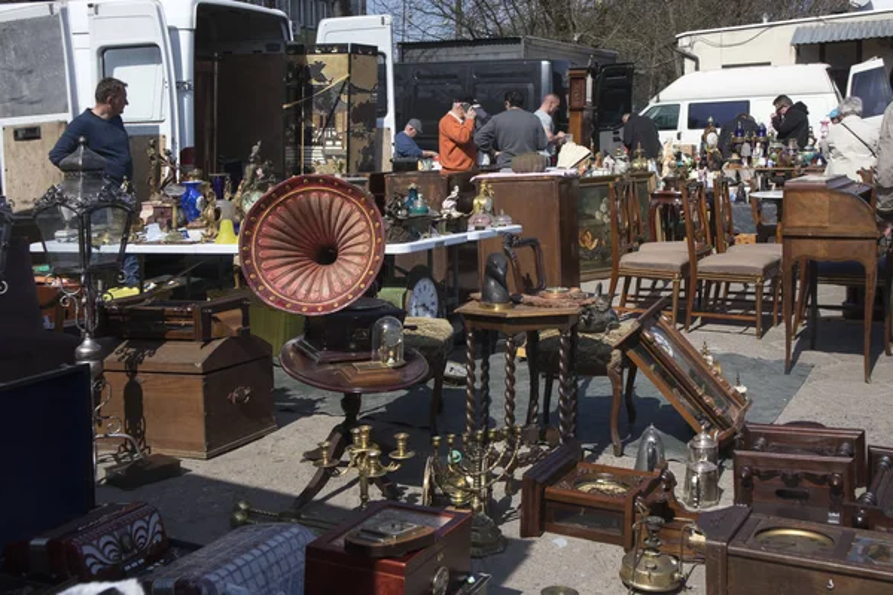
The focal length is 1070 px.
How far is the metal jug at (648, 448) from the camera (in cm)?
471.5
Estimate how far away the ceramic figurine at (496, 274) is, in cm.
466.4
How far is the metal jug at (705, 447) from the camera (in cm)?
466.4
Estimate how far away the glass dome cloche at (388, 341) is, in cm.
442.6
